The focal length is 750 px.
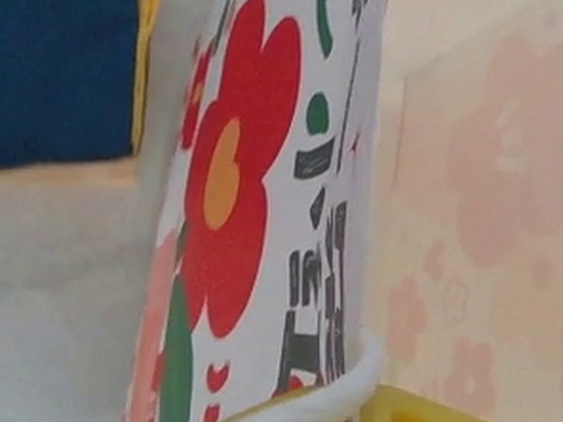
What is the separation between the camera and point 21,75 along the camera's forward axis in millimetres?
344

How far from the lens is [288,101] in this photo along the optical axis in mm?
152

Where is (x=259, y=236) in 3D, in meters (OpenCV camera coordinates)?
(-0.004, 0.005, 0.157)

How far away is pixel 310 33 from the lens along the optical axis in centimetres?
14.5

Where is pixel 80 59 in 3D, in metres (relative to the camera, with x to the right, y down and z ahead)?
(-0.093, -0.071, 0.350)

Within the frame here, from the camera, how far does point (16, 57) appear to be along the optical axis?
0.34 meters

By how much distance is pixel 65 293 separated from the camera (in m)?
0.37

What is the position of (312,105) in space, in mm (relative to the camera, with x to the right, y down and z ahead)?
(6, -20, 139)

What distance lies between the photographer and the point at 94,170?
0.36m

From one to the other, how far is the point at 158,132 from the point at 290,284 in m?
0.27

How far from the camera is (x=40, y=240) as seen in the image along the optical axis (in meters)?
0.37

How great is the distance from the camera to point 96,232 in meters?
0.38

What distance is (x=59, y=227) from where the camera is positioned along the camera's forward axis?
0.37 meters

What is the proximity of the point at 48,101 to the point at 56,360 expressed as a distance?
121 mm

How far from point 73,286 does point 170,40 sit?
0.14 meters
